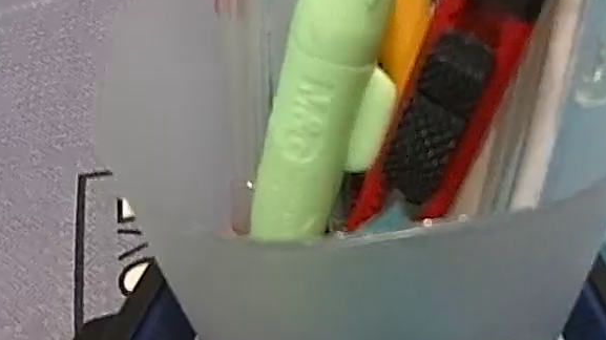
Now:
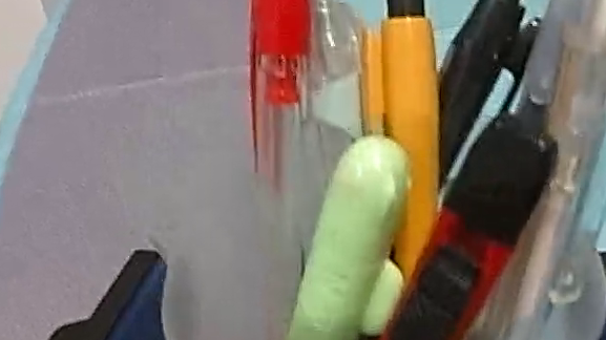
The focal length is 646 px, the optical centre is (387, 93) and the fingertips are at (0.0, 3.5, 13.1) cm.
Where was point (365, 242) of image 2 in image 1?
[351, 35]
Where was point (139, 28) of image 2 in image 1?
out of view
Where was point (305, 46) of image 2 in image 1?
out of view
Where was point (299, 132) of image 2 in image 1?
out of view
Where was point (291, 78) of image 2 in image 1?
out of view
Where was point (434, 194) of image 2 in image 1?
out of view
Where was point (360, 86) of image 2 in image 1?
out of view
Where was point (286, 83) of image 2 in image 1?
out of view
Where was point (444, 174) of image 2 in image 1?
out of view
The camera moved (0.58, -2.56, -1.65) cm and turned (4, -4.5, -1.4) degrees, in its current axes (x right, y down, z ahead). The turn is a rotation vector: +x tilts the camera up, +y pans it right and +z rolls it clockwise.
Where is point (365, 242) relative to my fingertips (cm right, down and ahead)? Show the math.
Same point in image 1: (351, 35)
Lens distortion: small
Corrected for the turn = (351, 35) rotated by (-4, 4.5, 1.4) degrees = (403, 80)
Shift in y = 80 − 242 = -162 px
Pixels from centre = 80 − 93 = -13 px
Depth = (focal length × move down − pixels from centre × move ahead) / shift = (646 × (-2.56) − (-13) × (-1.65)) / (-162) = (-1653.76 − 21.45) / (-162) = -1675.21 / (-162) = 10.3 cm
Right of the camera = (x − centre x) × depth / focal length = (365 − 387) × 10.3 / 646 = -0.4 cm
Down from the camera = (y − centre y) × depth / focal length = (242 − 93) × 10.3 / 646 = 2.4 cm
Offset = (right, down, depth) − fingertips = (-0.4, 2.4, 10.3) − (0.0, 3.5, 13.1) = (-0.4, -1.1, -2.8) cm
Is that point where the fingertips would close? maybe
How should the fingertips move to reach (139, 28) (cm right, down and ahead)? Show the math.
Same point in image 1: out of view, so can't triangulate
Depth ≈ 34.3 cm
Right of the camera ≈ -13.9 cm
Down from the camera ≈ -3.6 cm
Offset = (right, down, depth) − fingertips = (-13.9, -3.6, 34.3) − (0.0, 3.5, 13.1) = (-13.9, -7.1, 21.2) cm
Is that point where the fingertips would close? no
